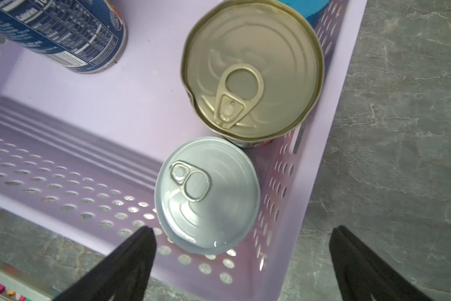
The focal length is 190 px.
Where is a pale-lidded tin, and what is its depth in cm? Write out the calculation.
Location: (253, 68)
Edges: (224, 2), (282, 134)
Apparent span = √((282 - 224)² + (134 - 2)²) = 144 px
True span ≈ 7.4 cm
Depth = focal length × true span / apparent span = 190 × 7.4 / 144 = 9.8 cm
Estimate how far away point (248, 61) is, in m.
0.099
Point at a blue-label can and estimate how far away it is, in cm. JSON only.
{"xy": [44, 7], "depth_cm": 13.7}
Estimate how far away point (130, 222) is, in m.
0.139
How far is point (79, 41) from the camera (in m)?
0.170
